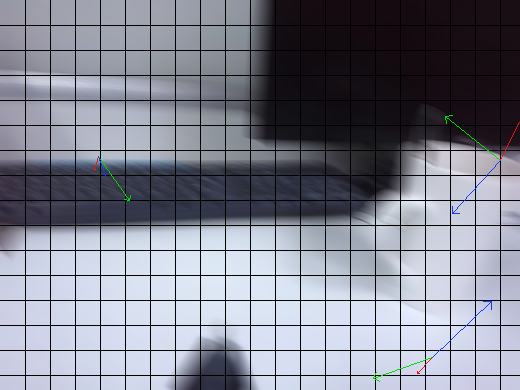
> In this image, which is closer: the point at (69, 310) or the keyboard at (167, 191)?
The point at (69, 310).
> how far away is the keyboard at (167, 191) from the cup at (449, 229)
28.4 cm.
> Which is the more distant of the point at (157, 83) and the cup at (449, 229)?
The point at (157, 83).
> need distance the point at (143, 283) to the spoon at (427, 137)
25.0 cm.
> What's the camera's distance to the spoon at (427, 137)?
28.7 cm.
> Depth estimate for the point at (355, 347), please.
28.3 cm.
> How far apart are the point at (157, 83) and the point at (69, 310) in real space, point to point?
37.0 cm.
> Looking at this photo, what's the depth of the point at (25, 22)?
53.7 cm.
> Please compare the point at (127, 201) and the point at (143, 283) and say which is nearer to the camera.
The point at (143, 283).
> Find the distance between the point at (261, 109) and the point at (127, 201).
17.5 cm.
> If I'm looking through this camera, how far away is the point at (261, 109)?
43.9 cm.
